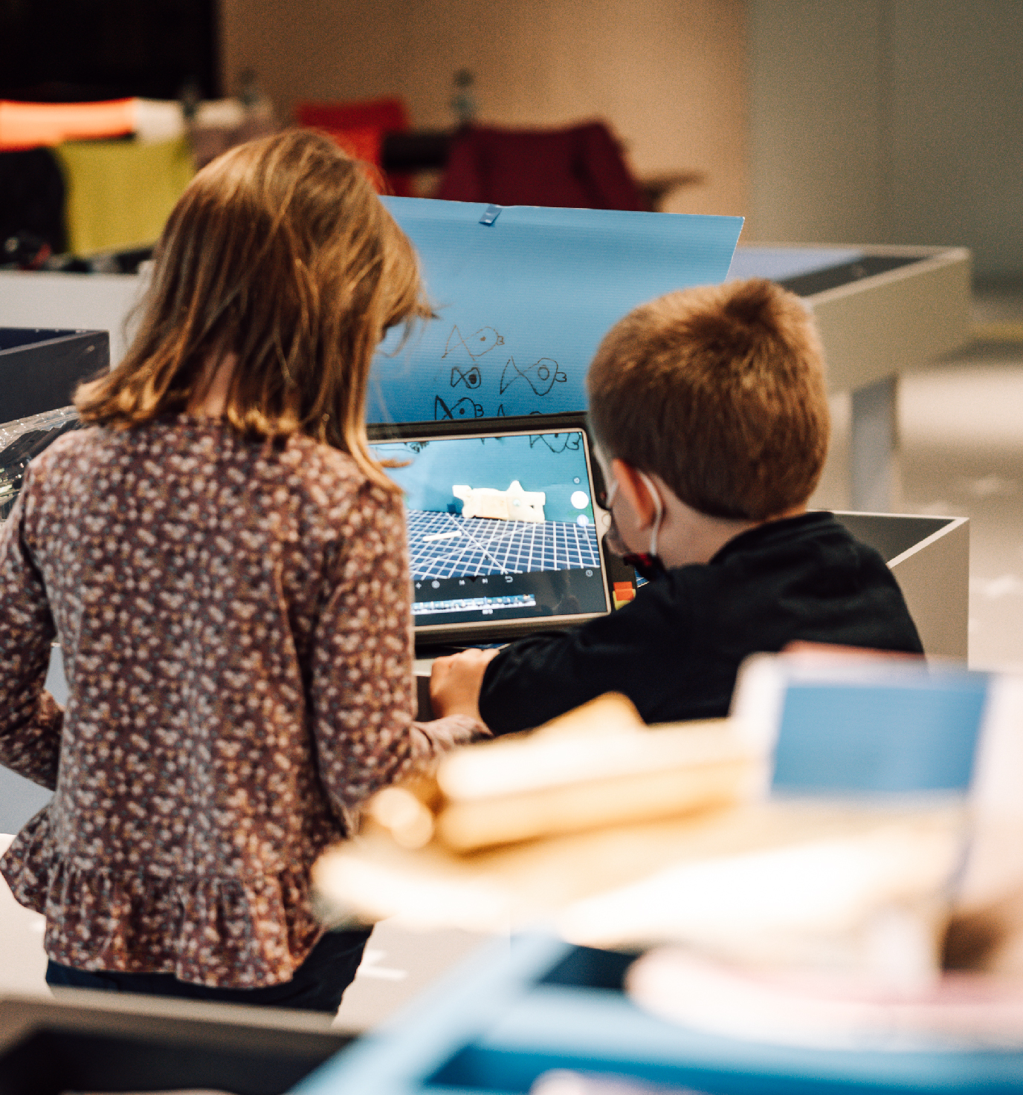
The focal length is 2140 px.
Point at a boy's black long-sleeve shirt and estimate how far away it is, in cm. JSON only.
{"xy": [706, 628], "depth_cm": 149.0}
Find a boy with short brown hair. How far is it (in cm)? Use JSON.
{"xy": [701, 519], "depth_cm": 154.6}
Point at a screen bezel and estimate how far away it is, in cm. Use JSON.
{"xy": [508, 429], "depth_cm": 186.1}
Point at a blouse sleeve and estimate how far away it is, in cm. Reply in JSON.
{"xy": [372, 663], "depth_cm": 144.7}
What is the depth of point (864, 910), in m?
0.901
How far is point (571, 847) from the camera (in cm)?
94.0
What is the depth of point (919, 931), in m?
0.899
